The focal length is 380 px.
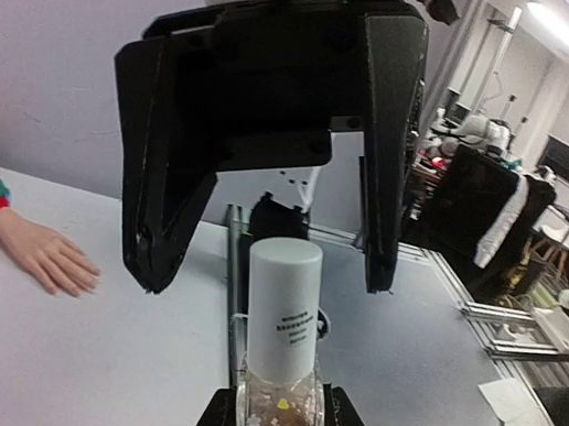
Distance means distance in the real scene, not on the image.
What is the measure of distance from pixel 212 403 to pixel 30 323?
429mm

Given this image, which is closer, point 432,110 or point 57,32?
point 57,32

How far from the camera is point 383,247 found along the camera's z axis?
0.095 metres

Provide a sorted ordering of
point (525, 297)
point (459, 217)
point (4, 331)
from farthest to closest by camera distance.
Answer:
point (525, 297) > point (459, 217) > point (4, 331)

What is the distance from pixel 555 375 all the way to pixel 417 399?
47.2 centimetres

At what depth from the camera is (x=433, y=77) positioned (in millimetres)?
691

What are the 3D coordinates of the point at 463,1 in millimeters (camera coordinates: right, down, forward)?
(362, -426, 616)

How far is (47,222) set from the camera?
1.782 feet

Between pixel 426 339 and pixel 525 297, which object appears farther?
pixel 525 297

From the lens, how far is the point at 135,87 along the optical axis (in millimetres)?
103

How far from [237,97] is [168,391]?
0.369 m

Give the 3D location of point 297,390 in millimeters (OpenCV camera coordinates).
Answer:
(3, 42, 81)

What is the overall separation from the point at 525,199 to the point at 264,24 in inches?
58.89

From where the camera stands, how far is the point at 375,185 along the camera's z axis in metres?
0.091

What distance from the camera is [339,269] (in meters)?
0.742

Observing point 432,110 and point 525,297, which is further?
point 525,297

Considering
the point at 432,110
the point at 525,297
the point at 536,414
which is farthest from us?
the point at 525,297

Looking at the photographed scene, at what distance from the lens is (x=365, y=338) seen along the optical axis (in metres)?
0.579

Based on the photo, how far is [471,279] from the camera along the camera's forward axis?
144.9 cm

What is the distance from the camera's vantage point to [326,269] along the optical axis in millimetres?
727

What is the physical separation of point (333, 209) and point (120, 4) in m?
0.603

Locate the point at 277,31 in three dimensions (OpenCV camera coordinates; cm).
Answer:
(-0.2, -5.9, 11.2)

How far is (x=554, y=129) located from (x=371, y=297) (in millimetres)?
5408
